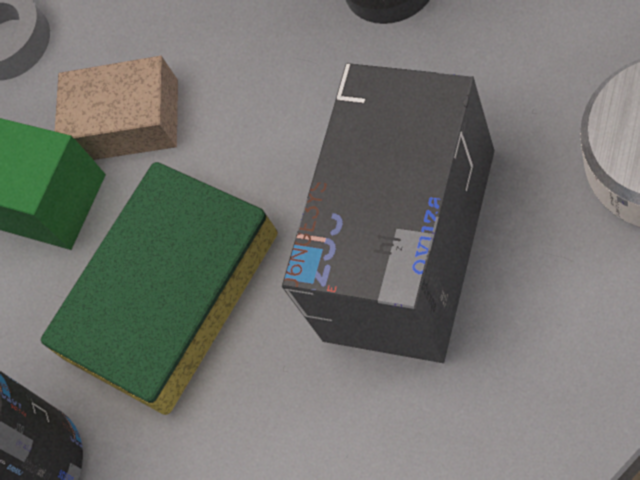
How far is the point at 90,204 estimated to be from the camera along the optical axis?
0.731 meters

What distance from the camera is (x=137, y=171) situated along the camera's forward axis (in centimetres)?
73.5

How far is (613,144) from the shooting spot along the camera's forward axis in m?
0.630

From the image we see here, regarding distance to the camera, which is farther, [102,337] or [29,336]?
[29,336]

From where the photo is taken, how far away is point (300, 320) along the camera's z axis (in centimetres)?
67.3

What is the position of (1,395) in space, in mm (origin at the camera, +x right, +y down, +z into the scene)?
(-144, 70, 589)

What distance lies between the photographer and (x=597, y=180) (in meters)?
0.631

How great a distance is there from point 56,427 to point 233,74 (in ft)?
0.748

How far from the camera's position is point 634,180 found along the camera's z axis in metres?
0.619

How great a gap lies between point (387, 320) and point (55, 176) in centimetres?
20.7

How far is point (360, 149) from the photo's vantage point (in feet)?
2.013

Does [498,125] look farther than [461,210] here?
Yes

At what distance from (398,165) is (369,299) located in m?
0.067

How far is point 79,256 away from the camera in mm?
722

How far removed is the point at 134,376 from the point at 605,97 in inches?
10.68

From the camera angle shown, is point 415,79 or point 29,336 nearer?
point 415,79

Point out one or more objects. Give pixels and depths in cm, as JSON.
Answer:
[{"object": "sponge", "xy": [160, 286], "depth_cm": 66.9}]

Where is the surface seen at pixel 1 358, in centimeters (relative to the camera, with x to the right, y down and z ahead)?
(-17.3, 6.4, 70.8)
